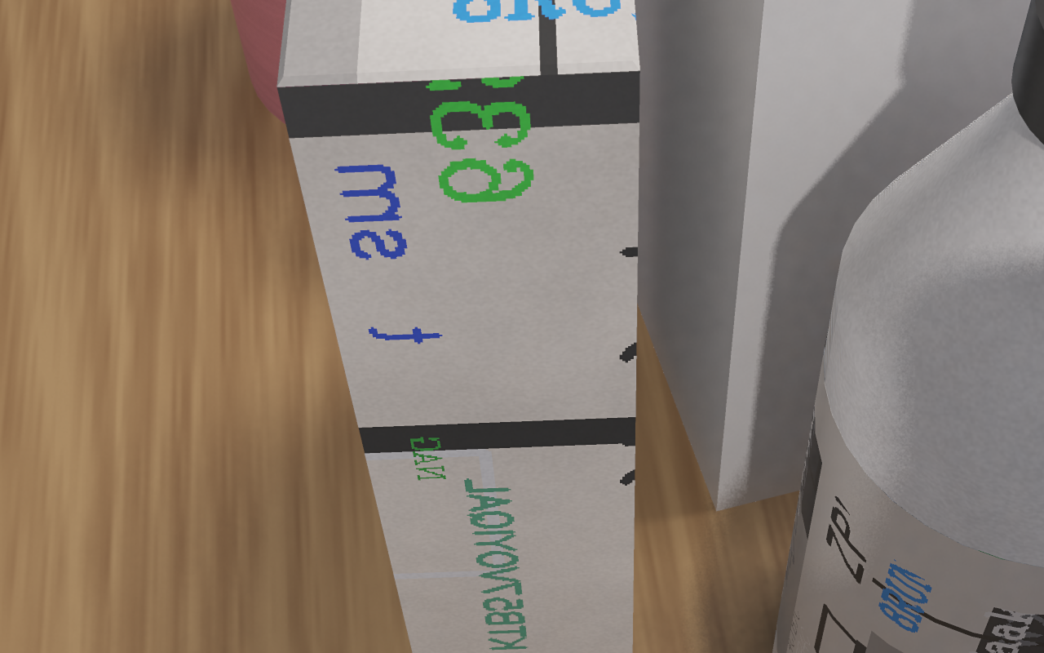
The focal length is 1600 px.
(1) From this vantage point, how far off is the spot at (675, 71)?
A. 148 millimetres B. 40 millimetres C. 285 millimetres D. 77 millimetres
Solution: C
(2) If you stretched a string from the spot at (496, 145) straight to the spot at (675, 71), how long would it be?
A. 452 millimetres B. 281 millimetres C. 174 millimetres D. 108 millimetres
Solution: D
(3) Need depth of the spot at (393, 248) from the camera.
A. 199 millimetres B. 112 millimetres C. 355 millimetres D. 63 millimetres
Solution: A
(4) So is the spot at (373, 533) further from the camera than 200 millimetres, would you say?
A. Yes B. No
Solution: A
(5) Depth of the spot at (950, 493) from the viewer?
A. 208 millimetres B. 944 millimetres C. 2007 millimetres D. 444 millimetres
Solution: A
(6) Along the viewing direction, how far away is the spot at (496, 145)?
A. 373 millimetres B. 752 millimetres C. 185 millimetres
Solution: C
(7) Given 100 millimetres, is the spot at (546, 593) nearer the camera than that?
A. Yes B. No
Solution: B
